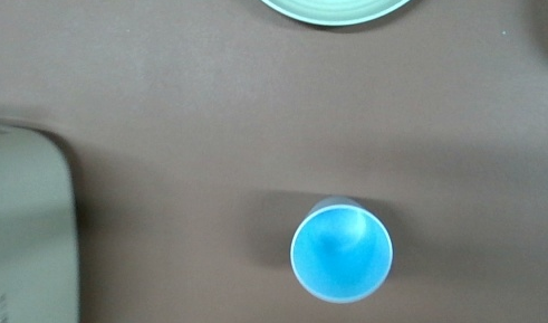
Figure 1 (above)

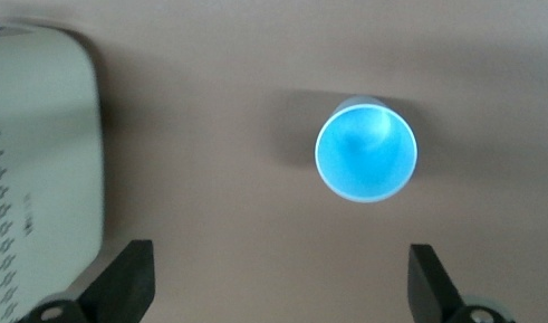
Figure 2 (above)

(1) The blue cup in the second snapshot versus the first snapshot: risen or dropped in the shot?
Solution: risen
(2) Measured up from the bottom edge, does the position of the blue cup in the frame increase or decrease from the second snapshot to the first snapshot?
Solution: decrease
